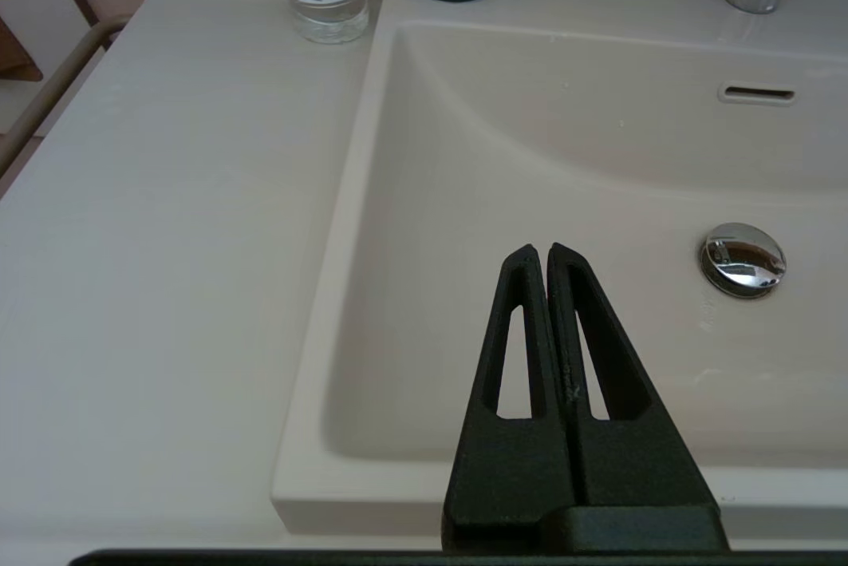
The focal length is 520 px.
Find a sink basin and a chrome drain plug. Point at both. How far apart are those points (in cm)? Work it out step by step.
Sink basin: at (579, 129), depth ≈ 45.1 cm
Chrome drain plug: at (742, 261), depth ≈ 43.0 cm
Gap in the image plane ≈ 17.7 cm
Depth gap = 45.1 - 43.0 = 2.1 cm
Straight-line distance = sqrt(gap in the image plane^2 + depth gap^2) = sqrt(17.7^2 + 2.1^2) = 17.8 cm
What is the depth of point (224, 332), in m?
0.299
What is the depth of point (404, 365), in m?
0.309
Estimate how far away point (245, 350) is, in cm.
29.5
